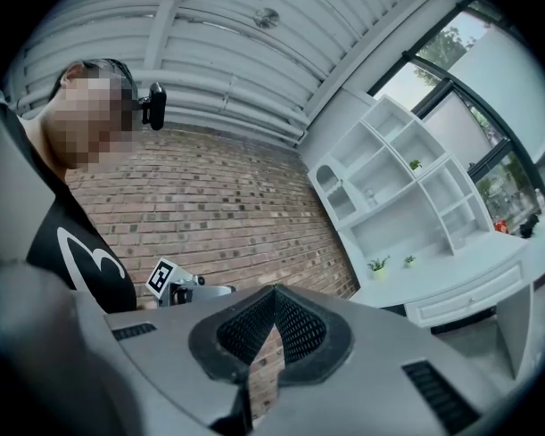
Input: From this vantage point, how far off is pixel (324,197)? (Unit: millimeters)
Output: Pixel (324,197) sits about 1165 millimeters away.
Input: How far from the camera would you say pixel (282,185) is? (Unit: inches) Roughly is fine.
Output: It's roughly 48 inches from the lens.
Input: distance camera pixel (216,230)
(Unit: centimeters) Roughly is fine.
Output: 71 centimeters or so.
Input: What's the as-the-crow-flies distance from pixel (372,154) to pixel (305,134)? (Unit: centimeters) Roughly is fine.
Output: They're about 89 centimeters apart.
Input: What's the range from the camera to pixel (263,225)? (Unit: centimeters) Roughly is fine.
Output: 90 centimeters, roughly.
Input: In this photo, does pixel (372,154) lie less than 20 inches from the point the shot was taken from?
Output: no
